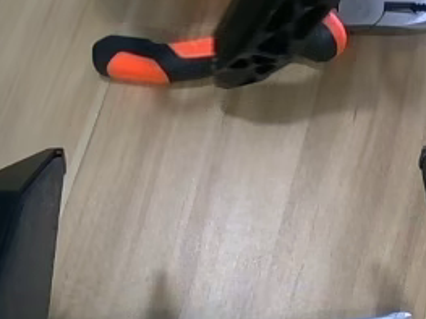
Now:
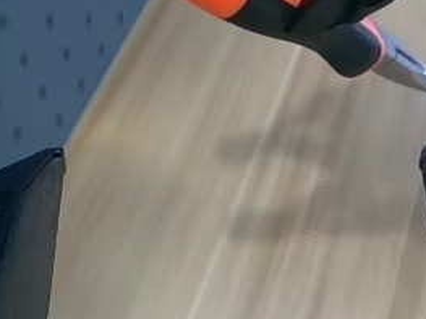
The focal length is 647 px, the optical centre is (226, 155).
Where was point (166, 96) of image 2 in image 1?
out of view
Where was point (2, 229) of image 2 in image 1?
on the gripper
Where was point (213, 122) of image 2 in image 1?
out of view
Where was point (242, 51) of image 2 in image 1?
out of view
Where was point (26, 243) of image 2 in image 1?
on the gripper
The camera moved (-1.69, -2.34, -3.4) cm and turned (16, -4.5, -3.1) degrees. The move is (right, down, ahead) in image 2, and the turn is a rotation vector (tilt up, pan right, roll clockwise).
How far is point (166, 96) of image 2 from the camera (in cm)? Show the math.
Same point in image 1: out of view, so can't triangulate
Estimated depth ≈ 37.6 cm
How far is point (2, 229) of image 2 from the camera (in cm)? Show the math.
Same point in image 1: it moves with the camera, so can't triangulate
Estimated depth ≈ 9.4 cm
